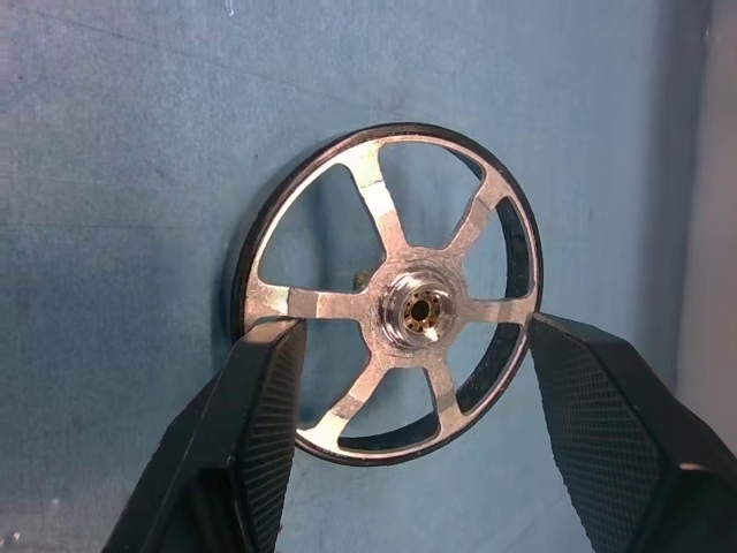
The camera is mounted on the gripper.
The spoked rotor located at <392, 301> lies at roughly 10.8 cm from the camera.
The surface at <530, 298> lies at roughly 12.7 cm from the camera.
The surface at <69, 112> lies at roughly 8.6 cm from the camera.
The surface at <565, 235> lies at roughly 23.7 cm from the camera.
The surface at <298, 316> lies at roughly 10.4 cm from the camera.
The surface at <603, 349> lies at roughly 7.8 cm from the camera.
